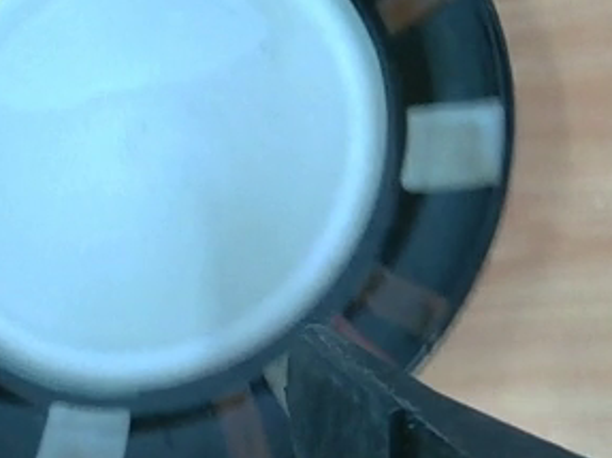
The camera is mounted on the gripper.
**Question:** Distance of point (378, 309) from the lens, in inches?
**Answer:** 10 inches

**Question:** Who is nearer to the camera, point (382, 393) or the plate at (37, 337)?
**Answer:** point (382, 393)

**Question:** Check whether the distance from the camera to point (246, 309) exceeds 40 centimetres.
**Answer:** no

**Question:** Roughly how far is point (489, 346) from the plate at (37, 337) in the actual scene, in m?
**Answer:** 0.14 metres

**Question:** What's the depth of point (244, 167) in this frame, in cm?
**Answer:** 29 centimetres

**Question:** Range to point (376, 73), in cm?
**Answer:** 28 centimetres

